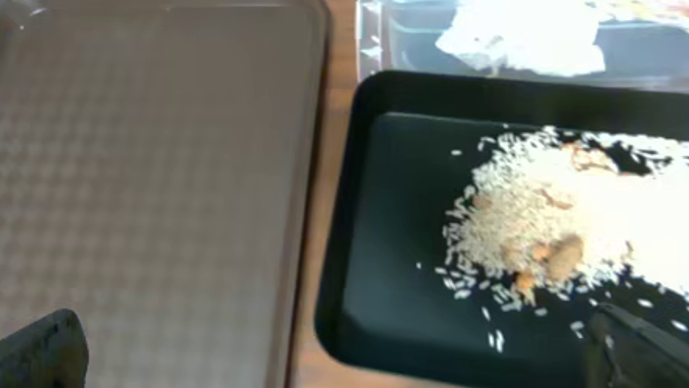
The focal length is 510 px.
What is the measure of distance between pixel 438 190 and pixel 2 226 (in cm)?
31.2

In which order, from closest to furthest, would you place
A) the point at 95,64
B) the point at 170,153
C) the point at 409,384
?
the point at 409,384 → the point at 170,153 → the point at 95,64

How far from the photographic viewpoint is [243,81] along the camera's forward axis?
0.384 meters

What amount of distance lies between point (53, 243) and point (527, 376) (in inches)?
12.61

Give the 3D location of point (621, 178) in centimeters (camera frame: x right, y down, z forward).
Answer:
(17.7, -1.0, 32.9)

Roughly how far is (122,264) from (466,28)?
0.933 feet

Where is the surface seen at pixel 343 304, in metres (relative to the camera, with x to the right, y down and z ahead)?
(-0.001, 0.068, 0.318)

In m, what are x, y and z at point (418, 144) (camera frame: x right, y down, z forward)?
(0.051, -0.035, 0.352)

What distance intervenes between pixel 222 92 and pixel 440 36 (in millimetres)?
167

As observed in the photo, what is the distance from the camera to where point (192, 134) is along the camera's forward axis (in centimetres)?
37.1

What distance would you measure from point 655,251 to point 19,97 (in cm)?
47.4

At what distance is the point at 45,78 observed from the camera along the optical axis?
0.401 meters

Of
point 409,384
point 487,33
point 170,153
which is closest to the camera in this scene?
point 409,384

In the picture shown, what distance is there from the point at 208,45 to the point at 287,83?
0.258ft

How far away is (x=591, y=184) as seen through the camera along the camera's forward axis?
0.329 m

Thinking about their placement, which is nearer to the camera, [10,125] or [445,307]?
[445,307]

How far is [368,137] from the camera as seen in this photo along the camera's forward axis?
35.6 centimetres

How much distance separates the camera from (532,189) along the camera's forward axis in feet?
1.083

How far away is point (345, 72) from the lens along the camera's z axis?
38.0cm

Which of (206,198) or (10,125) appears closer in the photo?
(206,198)

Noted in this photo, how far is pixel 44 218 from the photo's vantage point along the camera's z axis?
356 millimetres

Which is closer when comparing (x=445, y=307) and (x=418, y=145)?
(x=445, y=307)

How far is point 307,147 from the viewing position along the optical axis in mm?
355
